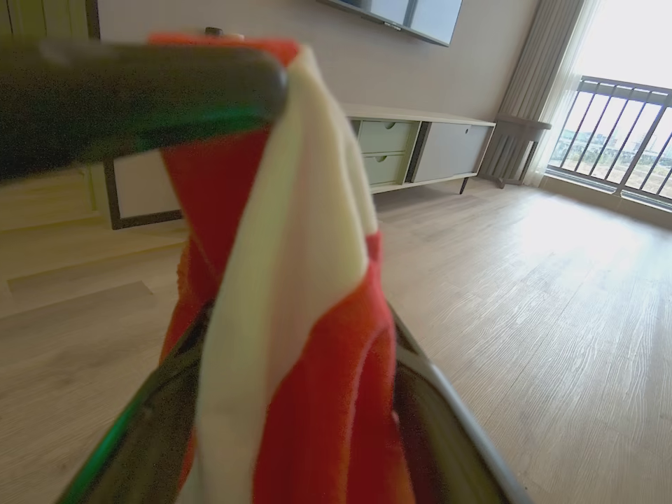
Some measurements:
Estimate how far from the lens the low sideboard at (426,150) is.

194.8 centimeters

Tell me the distance from the camera to the spot at pixel (588,151).

322.3 centimeters

Measure how far the low sideboard at (426,150) and the spot at pixel (464,300) are from each other.

99.1 centimeters

What is the true 3D distance from the spot at pixel (588,151) to the spot at pixel (1,299)?

402.6 centimeters

Depth-wise, how much farther is the spot at pixel (579,221) than the spot at pixel (134,275)?

151.7 centimeters

distance from camera to the spot at pixel (159,259)?

113.0 centimeters

From where the camera sits, does the spot at pixel (464,300) lie nearer than the spot at pixel (87,269)?

no

Depth of the spot at pixel (1,299) from the viewer?

80.6 centimeters

